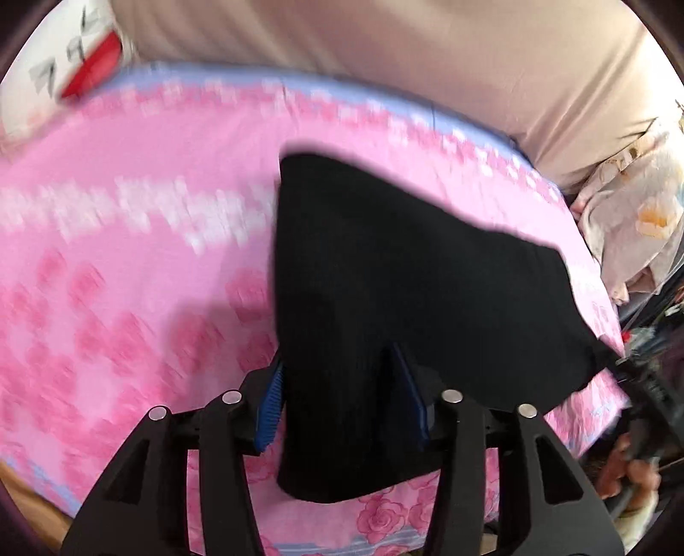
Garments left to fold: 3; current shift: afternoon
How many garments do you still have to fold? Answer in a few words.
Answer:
3 garments
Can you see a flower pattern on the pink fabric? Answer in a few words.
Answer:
Yes, it has flowers.
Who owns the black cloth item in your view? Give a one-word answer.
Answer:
Unknown
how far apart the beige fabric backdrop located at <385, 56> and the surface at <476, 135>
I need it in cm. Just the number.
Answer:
29.1
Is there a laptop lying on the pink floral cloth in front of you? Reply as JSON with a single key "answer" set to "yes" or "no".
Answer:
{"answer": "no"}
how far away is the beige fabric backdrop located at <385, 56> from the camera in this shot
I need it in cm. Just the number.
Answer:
32.8
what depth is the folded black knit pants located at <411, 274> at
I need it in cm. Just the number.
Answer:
17.9
